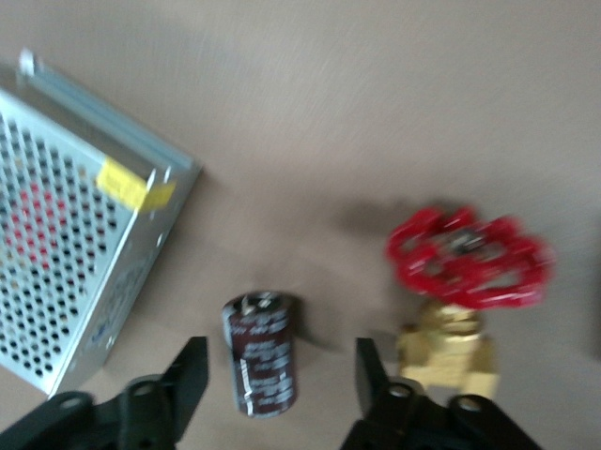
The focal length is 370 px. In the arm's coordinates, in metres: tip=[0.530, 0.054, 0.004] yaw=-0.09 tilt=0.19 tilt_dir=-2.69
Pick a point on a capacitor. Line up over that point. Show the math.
Capacitor: at (260, 367)
Where the gripper would land: (280, 366)
Error right in the picture ~ -0.005 m
Error up in the picture ~ 0.009 m
Picture right, in the arm's axes = (cos(yaw), sin(yaw)) = (cos(-0.09), sin(-0.09)) = (0.996, -0.090)
Picture up, in the arm's axes = (-sin(yaw), cos(yaw)) = (0.090, 0.996)
Move = error right * picture right + error up * picture up = -0.005 * (0.996, -0.090) + 0.009 * (0.090, 0.996) = (-0.004, 0.009) m
New position = tip + move = (0.530, 0.054) + (-0.004, 0.009) = (0.526, 0.063) m
Length of the move = sqrt((-0.004)**2 + 0.009**2) = 0.010 m
Lined up before the move (within 0.02 m)? 0.010 < 0.02, so yes
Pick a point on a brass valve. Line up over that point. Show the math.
Brass valve: at (451, 352)
Where the gripper would land: (280, 366)
Error right in the picture ~ 0.069 m
Error up in the picture ~ 0.020 m
Picture right, in the arm's axes = (cos(yaw), sin(yaw)) = (cos(-0.09), sin(-0.09)) = (0.996, -0.090)
Picture up, in the arm's axes = (-sin(yaw), cos(yaw)) = (0.090, 0.996)
Move = error right * picture right + error up * picture up = 0.069 * (0.996, -0.090) + 0.020 * (0.090, 0.996) = (0.071, 0.014) m
New position = tip + move = (0.530, 0.054) + (0.071, 0.014) = (0.601, 0.068) m
Length of the move = sqrt(0.071**2 + 0.014**2) = 0.072 m
Lined up before the move (within 0.02 m)? 0.072 >= 0.02, so no
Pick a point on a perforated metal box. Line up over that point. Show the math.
Perforated metal box: at (66, 263)
Where the gripper would land: (280, 366)
Error right in the picture ~ -0.078 m
Error up in the picture ~ 0.054 m
Picture right, in the arm's axes = (cos(yaw), sin(yaw)) = (cos(-0.09), sin(-0.09)) = (0.996, -0.090)
Picture up, in the arm's axes = (-sin(yaw), cos(yaw)) = (0.090, 0.996)
Move = error right * picture right + error up * picture up = -0.078 * (0.996, -0.090) + 0.054 * (0.090, 0.996) = (-0.073, 0.061) m
New position = tip + move = (0.530, 0.054) + (-0.073, 0.061) = (0.457, 0.115) m
Length of the move = sqrt((-0.073)**2 + 0.061**2) = 0.095 m
Lined up before the move (within 0.02 m)? 0.095 >= 0.02, so no
